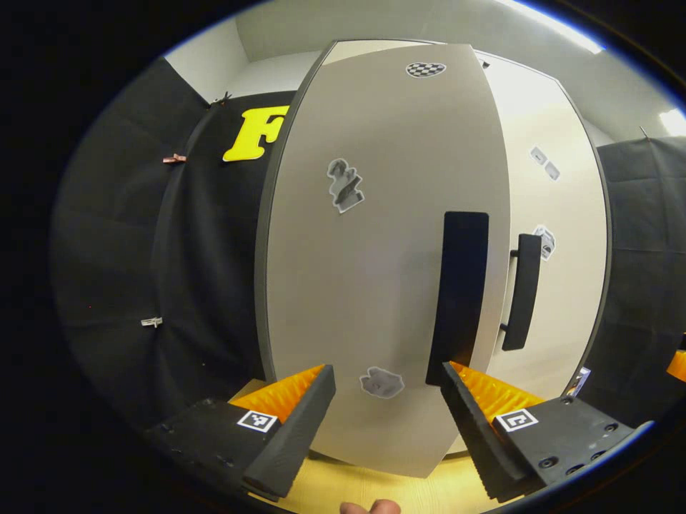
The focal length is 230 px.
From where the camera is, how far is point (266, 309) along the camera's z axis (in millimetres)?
256

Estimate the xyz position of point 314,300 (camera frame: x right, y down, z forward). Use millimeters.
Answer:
(-29, 48, 220)

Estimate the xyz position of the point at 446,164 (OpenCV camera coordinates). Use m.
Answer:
(0.082, -0.089, 0.161)

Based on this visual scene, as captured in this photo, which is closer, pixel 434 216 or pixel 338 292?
pixel 434 216

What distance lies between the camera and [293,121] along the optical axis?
255mm

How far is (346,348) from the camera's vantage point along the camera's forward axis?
0.669ft

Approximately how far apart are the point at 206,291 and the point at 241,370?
38.2 centimetres

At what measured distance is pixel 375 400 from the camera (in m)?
0.191

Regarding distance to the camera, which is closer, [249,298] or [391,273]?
[391,273]

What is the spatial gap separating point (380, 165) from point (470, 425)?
22.3 centimetres

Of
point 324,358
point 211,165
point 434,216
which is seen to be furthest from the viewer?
point 211,165

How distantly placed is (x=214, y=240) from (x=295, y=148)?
2.253 feet

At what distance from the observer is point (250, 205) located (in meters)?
0.774

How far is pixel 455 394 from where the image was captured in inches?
3.65

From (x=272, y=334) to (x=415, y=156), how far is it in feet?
0.855

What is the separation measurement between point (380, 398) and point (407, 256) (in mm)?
165

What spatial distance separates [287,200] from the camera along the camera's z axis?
0.240 meters

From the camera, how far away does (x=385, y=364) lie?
0.186 m

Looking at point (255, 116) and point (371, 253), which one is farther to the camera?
point (255, 116)

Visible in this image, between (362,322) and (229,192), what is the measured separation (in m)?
0.810

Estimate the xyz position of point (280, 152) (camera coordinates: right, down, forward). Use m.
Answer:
(-0.086, -0.150, 0.258)

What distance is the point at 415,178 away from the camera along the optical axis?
0.571 feet

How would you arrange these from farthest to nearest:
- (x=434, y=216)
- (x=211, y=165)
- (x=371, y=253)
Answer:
(x=211, y=165)
(x=371, y=253)
(x=434, y=216)
